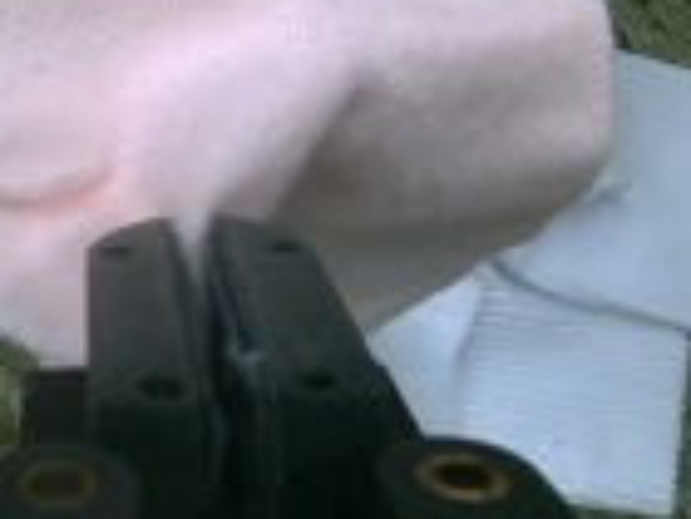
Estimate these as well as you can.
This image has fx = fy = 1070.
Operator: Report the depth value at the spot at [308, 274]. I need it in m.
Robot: 0.099 m
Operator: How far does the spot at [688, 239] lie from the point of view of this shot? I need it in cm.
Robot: 30.6 cm
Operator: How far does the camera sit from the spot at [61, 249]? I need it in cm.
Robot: 12.7 cm
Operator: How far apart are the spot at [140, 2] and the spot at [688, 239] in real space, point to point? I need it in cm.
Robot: 21.5 cm
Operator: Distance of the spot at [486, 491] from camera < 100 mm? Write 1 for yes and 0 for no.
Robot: 1
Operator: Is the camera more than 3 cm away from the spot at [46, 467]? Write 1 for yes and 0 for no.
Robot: 1
